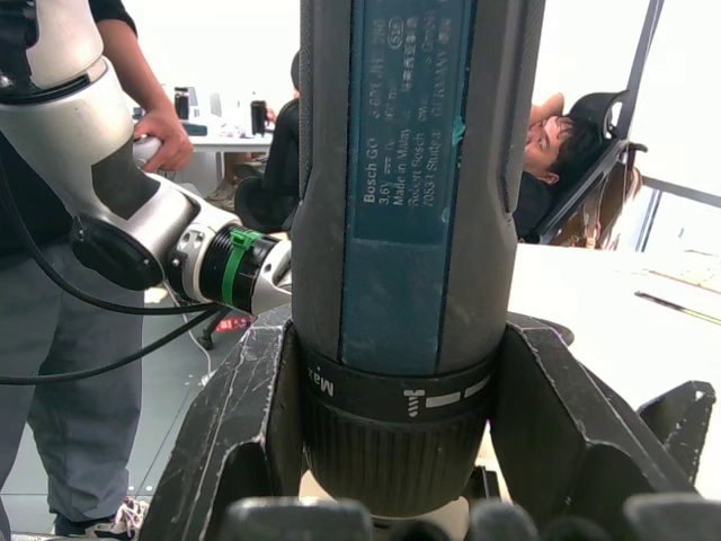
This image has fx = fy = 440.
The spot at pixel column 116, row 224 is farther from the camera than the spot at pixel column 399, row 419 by 19.4 cm.
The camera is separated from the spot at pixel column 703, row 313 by 47.5 cm.
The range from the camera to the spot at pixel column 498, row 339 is 7.5 cm.
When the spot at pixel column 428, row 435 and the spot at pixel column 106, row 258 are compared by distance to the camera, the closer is the spot at pixel column 428, row 435.
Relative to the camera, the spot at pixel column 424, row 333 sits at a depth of 6.7 cm.
